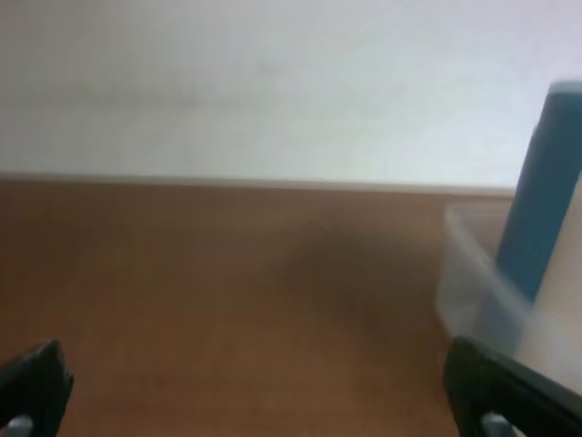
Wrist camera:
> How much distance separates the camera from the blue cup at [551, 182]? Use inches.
~10in
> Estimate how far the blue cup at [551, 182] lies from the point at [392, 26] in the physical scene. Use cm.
~35cm
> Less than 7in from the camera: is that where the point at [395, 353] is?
no
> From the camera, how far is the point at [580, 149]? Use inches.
~10in
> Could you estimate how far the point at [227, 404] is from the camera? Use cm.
~28cm
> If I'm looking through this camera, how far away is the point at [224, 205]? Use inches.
~22in
